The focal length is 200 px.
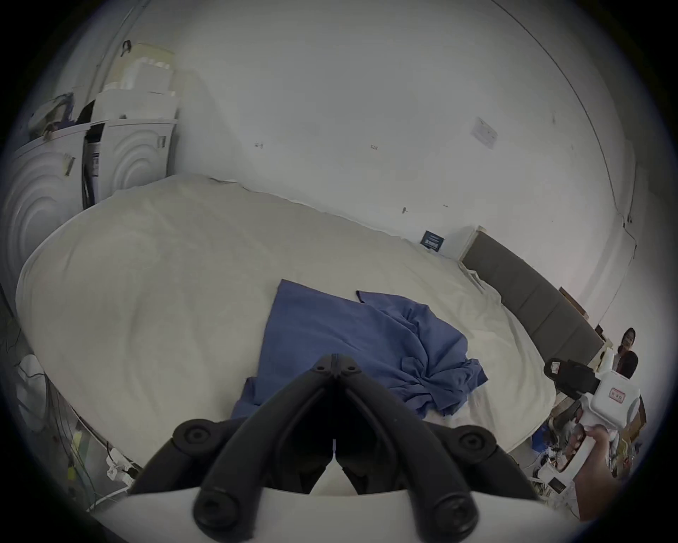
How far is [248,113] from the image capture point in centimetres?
84.8

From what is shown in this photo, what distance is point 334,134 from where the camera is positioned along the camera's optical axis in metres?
0.965

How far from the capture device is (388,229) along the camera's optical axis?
4.218ft

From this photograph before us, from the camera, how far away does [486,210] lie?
1.220 metres

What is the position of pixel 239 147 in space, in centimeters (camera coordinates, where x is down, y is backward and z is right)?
(-74.7, -95.2, -60.0)

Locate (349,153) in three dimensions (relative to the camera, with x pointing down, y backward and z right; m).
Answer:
(-0.688, -1.027, 0.058)

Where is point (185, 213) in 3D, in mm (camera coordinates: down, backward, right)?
(-198, -525, -515)

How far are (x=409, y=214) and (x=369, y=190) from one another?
12.46 inches

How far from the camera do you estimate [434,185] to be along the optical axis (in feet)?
3.732

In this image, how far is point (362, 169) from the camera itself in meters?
1.079

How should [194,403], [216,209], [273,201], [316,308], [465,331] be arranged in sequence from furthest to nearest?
[273,201] → [216,209] → [465,331] → [316,308] → [194,403]

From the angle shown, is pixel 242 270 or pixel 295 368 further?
pixel 242 270

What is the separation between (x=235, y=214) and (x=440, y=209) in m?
1.236

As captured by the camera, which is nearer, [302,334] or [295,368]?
[295,368]

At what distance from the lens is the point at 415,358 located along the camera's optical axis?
38.5cm

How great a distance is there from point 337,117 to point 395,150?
0.393m

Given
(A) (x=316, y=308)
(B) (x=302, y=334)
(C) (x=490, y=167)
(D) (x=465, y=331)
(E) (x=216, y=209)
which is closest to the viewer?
(B) (x=302, y=334)

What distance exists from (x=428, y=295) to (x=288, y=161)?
102.1 centimetres

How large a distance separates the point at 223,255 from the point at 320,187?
0.840 meters

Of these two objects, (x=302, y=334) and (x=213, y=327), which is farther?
(x=302, y=334)

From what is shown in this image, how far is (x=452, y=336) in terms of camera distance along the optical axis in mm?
439

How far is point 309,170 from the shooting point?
3.507ft

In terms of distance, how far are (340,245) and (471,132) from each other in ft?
4.000
